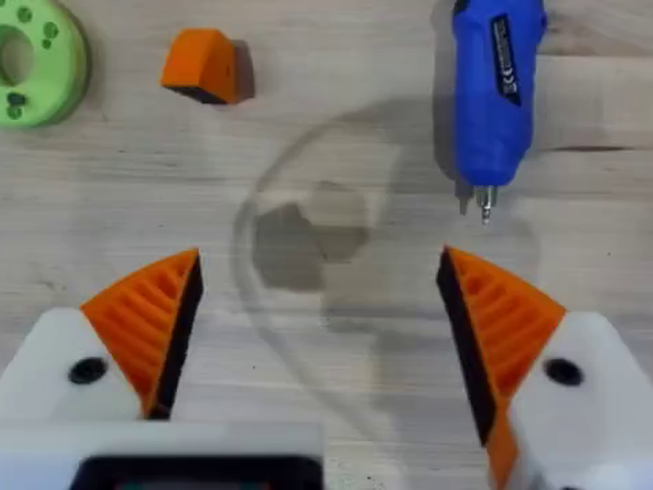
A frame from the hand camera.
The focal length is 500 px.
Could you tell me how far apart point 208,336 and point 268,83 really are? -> 18.4 centimeters
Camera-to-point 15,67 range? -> 33.0 centimeters
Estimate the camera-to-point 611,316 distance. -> 35.3 centimeters
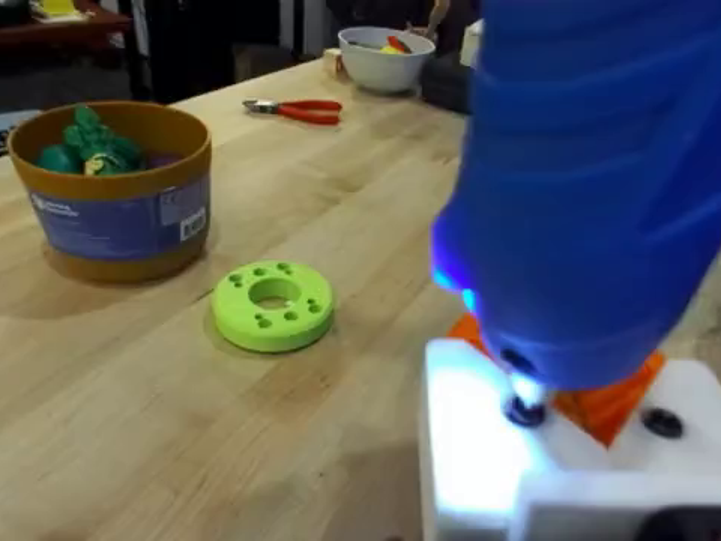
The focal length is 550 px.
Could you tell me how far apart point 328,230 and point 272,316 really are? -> 15.8 centimeters
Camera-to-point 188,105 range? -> 75.1 centimeters
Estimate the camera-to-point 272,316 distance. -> 39.0 centimeters
